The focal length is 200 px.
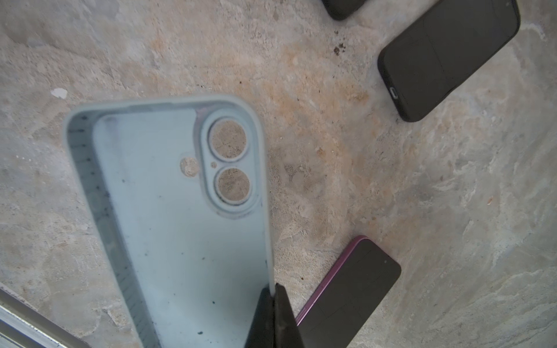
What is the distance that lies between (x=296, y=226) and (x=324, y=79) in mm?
131

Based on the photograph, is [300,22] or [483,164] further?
[483,164]

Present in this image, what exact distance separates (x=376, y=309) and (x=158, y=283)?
0.25m

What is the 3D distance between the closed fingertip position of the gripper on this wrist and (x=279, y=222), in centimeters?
9.7

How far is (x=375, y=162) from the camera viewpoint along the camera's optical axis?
0.660 ft

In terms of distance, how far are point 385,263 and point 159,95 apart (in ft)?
0.86

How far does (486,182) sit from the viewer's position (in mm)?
240

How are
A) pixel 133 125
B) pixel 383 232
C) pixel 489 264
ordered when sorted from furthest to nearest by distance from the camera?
pixel 489 264
pixel 383 232
pixel 133 125

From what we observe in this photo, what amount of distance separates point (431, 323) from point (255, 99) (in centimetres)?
34.5

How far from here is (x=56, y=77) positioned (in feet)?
0.44

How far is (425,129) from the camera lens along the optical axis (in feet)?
0.68

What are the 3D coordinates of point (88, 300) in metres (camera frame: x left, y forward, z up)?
(0.151, 0.162, -0.088)

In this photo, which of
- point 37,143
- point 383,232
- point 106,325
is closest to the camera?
point 37,143

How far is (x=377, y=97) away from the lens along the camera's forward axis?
0.623 ft

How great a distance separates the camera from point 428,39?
0.18m

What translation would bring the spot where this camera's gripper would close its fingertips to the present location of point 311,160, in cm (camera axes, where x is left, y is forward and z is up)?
(-4.1, 9.1, 7.4)

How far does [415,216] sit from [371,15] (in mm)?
198

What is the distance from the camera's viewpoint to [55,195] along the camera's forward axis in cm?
14.6

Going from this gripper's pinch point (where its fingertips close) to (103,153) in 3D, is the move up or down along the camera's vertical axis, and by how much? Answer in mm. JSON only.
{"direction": "up", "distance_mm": 64}

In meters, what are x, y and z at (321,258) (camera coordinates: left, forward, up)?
(-0.055, 0.205, -0.070)

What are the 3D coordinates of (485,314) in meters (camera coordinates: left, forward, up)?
(-0.314, 0.281, -0.171)

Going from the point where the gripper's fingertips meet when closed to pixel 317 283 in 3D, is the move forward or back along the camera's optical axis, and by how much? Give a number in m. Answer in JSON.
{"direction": "forward", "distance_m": 0.115}

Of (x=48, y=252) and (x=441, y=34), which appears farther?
(x=441, y=34)

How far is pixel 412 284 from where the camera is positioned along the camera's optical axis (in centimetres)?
24.0

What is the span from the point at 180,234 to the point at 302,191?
0.399ft

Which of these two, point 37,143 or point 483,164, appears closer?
point 37,143

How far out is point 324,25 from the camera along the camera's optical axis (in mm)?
168
